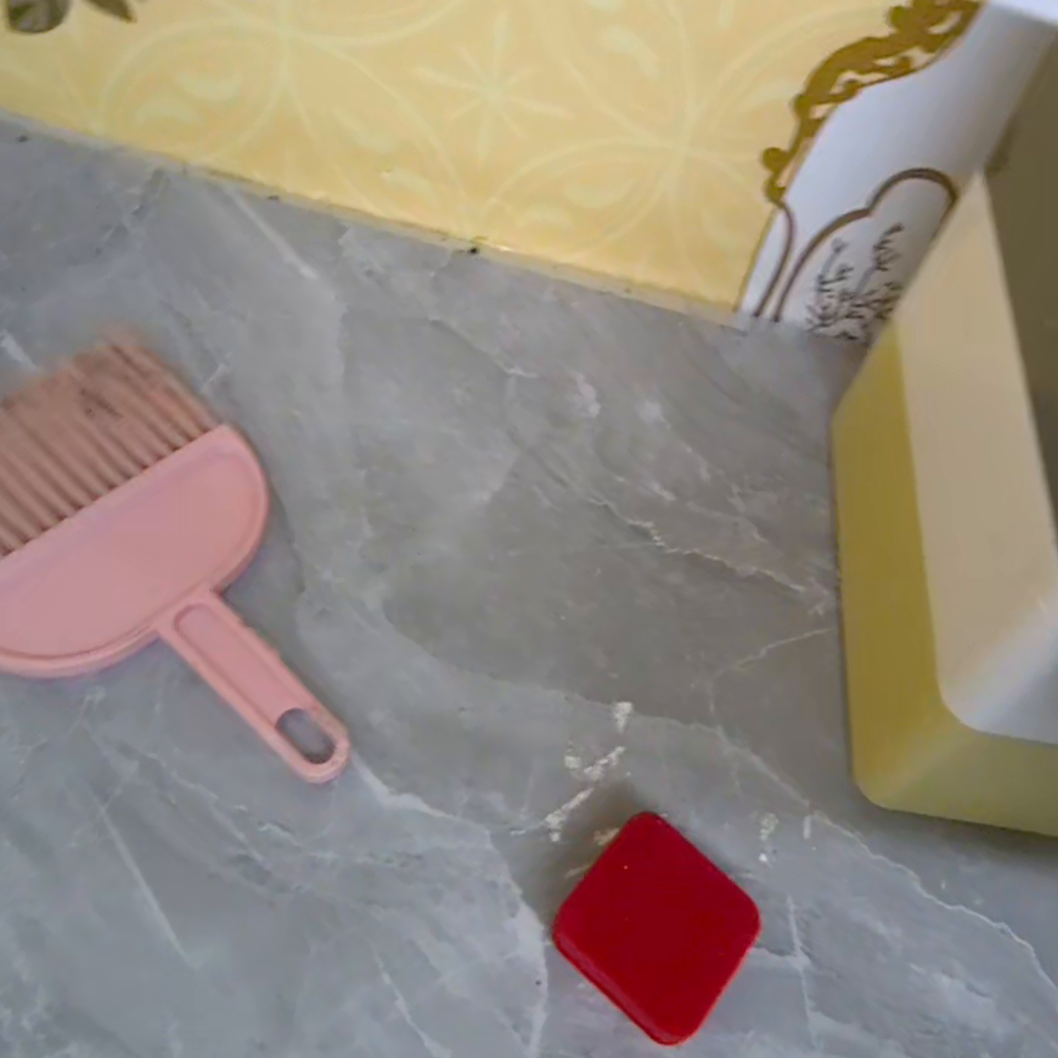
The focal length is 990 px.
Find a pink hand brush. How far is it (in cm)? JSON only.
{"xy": [67, 520], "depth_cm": 36.2}
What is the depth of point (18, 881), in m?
0.307
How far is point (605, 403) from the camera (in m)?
0.469
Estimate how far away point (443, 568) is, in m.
0.402
